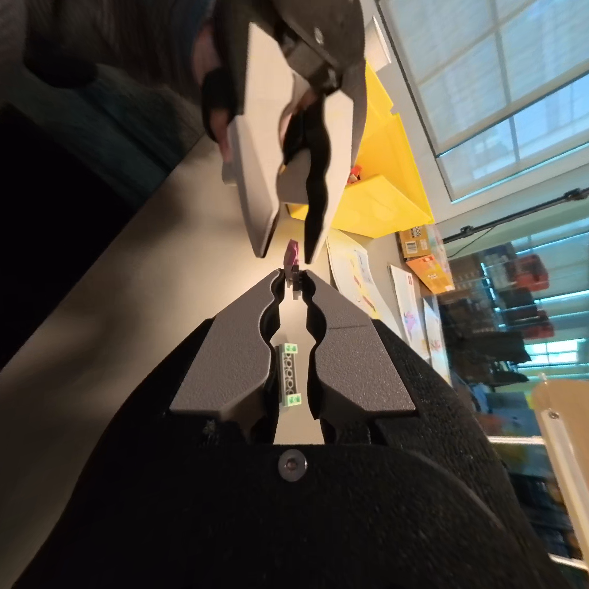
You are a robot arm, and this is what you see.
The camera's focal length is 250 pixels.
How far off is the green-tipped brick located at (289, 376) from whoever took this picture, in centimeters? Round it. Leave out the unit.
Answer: 21
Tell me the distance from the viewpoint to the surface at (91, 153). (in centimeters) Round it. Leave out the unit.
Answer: 72
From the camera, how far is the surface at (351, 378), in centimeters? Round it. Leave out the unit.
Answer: 7
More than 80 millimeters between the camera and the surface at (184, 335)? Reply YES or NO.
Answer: YES
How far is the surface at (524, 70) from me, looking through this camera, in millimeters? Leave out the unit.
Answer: 2226
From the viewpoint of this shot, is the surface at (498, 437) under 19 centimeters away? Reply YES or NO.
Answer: NO
